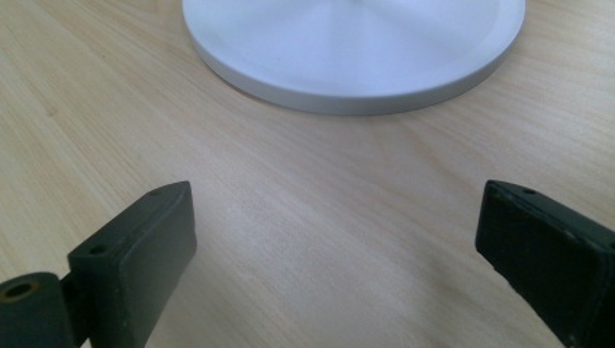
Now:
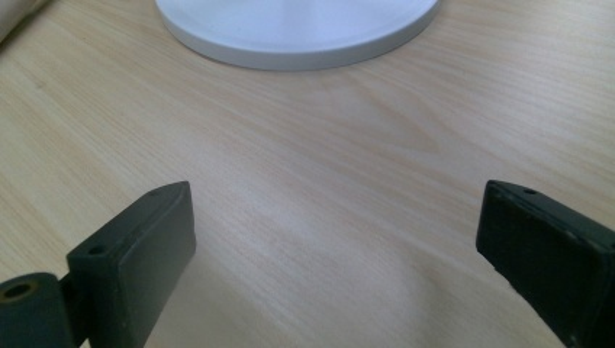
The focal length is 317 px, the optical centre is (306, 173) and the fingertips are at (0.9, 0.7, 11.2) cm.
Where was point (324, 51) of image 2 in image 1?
[377, 97]
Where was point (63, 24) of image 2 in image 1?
[82, 36]
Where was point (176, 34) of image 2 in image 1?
[205, 59]
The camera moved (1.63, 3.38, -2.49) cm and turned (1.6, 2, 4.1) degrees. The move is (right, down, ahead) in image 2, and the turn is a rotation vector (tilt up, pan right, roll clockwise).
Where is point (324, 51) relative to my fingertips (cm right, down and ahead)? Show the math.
Match in image 1: (377, 97)
Lens distortion: small
Corrected for the turn = (377, 97) rotated by (-1.6, -2, -4.1) degrees = (360, 102)
Parallax in y = 102 − 51 = 51 px
Pixels from centre = 102 − 173 = -71 px
Depth = (focal length × move down − pixels from centre × move ahead) ÷ parallax = (317 × 3.38 − (-71) × (-2.49)) ÷ 51 = (1071.46 − 176.79) ÷ 51 = 894.67 ÷ 51 = 17.5 cm
Right of the camera = (x − centre x) × depth ÷ focal length = (324 − 306) × 17.5 ÷ 317 = 1.0 cm
Down from the camera = (y − centre y) × depth ÷ focal length = (51 − 173) × 17.5 ÷ 317 = -6.7 cm
Offset = (right, down, depth) − fingertips = (1.0, -6.7, 17.5) − (0.9, 0.7, 11.2) = (0.1, -7.4, 6.3) cm
Would the fingertips close on that exact spot? no
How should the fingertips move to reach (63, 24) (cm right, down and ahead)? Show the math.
Match in image 1: (82, 36)
Lens distortion: small
Corrected for the turn = (82, 36) rotated by (-1.6, -2, -4.1) degrees = (58, 60)
Parallax in y = 60 − 24 = 36 px
Pixels from centre = 60 − 173 = -113 px
Depth = (focal length × move down − pixels from centre × move ahead) ÷ parallax = (317 × 3.38 − (-113) × (-2.49)) ÷ 36 = (1071.46 − 281.37) ÷ 36 = 790.09 ÷ 36 = 21.9 cm
Right of the camera ≈ -17.0 cm
Down from the camera ≈ -10.4 cm
Offset = (right, down, depth) − fingertips = (-17.0, -10.4, 21.9) − (0.9, 0.7, 11.2) = (-17.9, -11.1, 10.7) cm
Would the fingertips close on that exact spot? no
